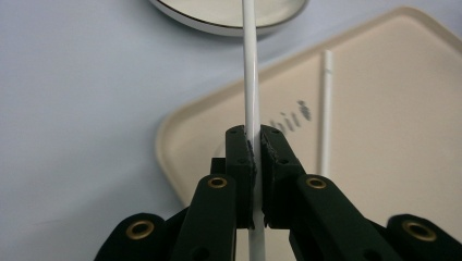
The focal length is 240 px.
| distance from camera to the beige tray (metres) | 0.217 |
